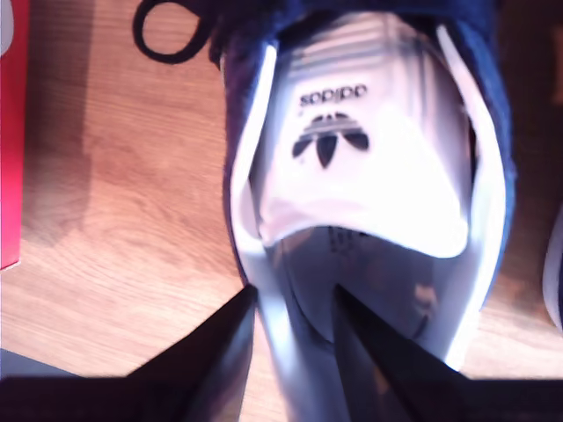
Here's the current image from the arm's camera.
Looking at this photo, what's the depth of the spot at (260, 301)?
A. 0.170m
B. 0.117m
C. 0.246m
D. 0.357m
B.
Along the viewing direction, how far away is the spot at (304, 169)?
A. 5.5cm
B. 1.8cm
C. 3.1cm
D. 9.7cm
D.
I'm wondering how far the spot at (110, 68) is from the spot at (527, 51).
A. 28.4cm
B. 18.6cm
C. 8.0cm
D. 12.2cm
B.
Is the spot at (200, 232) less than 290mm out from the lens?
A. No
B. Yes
B.
